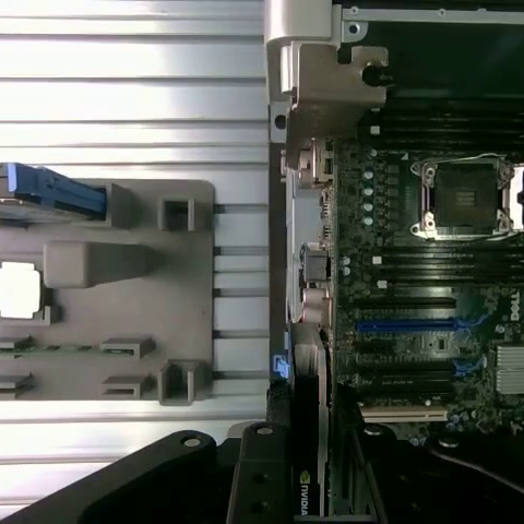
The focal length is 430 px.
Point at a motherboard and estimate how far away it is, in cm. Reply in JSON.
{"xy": [468, 210], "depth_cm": 39.5}
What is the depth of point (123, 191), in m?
0.385
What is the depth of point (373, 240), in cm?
39.4
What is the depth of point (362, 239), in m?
0.394
